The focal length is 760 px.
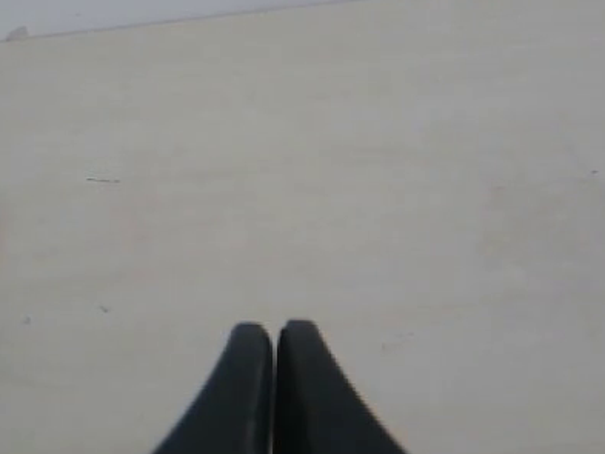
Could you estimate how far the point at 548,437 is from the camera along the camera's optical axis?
0.304 metres

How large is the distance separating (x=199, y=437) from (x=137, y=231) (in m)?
0.356

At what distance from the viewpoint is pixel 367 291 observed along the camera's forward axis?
375mm

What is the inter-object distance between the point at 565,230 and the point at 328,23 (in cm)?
30.4

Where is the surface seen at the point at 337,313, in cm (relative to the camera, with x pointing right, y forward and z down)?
(1.7, 36.5, 4.1)

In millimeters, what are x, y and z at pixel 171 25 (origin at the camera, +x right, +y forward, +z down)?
(-115, 652, -177)

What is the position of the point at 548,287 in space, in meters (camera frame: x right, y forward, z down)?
(0.116, 0.366, 0.028)

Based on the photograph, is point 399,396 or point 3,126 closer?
point 399,396

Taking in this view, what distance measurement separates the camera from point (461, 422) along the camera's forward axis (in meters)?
0.314

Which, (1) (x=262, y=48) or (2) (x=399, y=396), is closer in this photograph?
(2) (x=399, y=396)

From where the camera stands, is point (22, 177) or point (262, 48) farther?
point (262, 48)

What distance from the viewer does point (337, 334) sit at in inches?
13.98

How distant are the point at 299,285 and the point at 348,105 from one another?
178 mm

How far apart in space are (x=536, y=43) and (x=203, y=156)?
0.856 feet

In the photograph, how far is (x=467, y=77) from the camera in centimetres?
52.8

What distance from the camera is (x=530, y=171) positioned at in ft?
1.436

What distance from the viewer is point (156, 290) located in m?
0.391

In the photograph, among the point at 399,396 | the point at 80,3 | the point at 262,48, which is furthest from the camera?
the point at 80,3

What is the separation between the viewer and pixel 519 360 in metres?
0.334

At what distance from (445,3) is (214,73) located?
0.675 feet

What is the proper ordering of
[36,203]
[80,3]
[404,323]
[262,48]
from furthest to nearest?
[80,3] → [262,48] → [36,203] → [404,323]

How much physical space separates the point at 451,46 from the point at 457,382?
0.315 meters

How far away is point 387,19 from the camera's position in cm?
61.8
